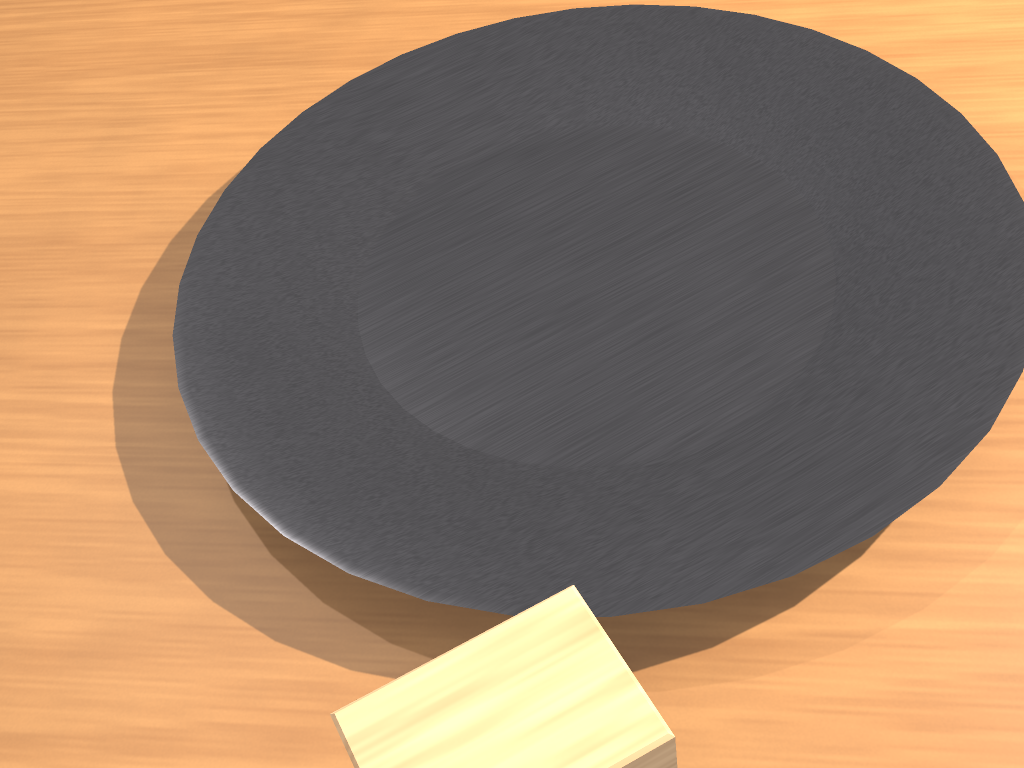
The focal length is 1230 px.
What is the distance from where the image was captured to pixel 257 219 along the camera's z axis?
416 mm

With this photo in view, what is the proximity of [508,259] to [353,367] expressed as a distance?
0.211 feet

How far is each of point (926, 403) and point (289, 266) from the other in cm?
20.3

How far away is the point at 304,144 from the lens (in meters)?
0.438

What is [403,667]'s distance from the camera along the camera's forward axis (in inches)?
12.40

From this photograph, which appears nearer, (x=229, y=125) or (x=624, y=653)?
(x=624, y=653)

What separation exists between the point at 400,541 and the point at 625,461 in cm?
6.7

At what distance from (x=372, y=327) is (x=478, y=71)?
12.3cm

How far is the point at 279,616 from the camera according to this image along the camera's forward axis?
1.082 ft

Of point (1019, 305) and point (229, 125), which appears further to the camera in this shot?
point (229, 125)

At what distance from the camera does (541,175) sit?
1.405ft

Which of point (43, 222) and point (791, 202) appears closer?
point (791, 202)

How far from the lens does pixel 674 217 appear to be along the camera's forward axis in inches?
15.96

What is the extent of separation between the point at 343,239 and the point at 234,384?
0.073 meters

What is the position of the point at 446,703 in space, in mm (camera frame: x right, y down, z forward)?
(-13, 62, 240)

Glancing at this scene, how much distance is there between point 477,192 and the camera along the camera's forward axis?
1.400ft

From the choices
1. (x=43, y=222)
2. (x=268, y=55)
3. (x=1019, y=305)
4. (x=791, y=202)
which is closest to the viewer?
(x=1019, y=305)

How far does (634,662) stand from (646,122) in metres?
0.210

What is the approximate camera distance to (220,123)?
0.480m

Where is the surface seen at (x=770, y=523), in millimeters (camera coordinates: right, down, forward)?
(66, 35, 312)

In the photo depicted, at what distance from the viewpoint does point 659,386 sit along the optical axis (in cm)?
35.9

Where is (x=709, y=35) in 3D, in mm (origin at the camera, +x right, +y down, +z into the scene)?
(72, -127, 450)

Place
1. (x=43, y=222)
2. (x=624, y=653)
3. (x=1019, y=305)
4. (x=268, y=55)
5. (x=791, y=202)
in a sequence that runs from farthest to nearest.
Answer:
(x=268, y=55) > (x=43, y=222) > (x=791, y=202) > (x=1019, y=305) > (x=624, y=653)
